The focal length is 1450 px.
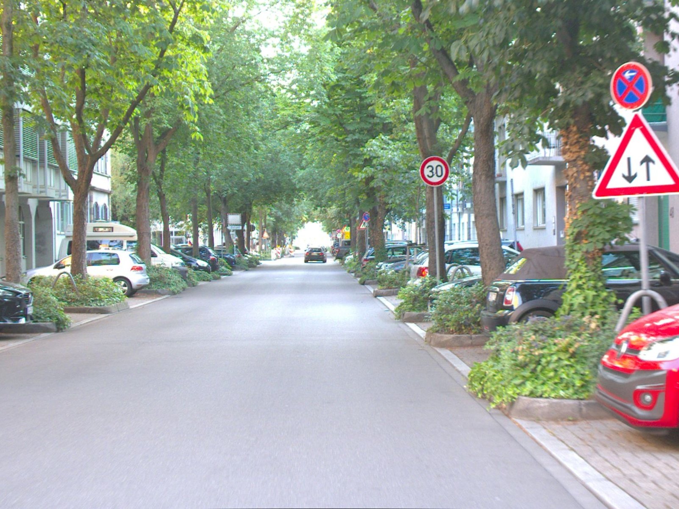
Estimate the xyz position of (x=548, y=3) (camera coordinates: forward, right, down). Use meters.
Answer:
(13.66, 1.96, -2.35)

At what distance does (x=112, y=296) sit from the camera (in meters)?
34.7

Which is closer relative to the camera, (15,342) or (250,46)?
(15,342)

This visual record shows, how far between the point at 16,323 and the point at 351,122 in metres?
31.9

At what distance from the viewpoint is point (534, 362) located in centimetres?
1280

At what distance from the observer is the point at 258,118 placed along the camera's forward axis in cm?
5872

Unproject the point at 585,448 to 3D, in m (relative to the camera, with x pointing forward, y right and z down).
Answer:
(10.65, 1.80, 1.41)

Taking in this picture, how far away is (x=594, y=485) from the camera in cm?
919

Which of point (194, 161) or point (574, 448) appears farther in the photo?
point (194, 161)

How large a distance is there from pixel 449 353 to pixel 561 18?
7.32 metres

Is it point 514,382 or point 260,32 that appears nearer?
point 514,382

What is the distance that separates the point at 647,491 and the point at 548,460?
149cm

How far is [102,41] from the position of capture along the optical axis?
25.8m

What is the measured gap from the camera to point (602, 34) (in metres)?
14.5

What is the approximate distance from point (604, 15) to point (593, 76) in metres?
0.56

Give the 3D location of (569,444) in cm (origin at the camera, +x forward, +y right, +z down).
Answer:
(1099, 173, 142)

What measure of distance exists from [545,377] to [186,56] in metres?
22.6

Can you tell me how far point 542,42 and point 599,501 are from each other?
567cm

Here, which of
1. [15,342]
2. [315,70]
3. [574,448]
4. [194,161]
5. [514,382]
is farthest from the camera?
[194,161]

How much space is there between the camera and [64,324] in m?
26.9

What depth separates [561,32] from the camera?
43.8 ft

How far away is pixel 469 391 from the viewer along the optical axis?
1479 cm

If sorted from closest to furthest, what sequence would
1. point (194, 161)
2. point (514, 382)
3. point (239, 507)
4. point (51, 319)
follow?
point (239, 507), point (514, 382), point (51, 319), point (194, 161)
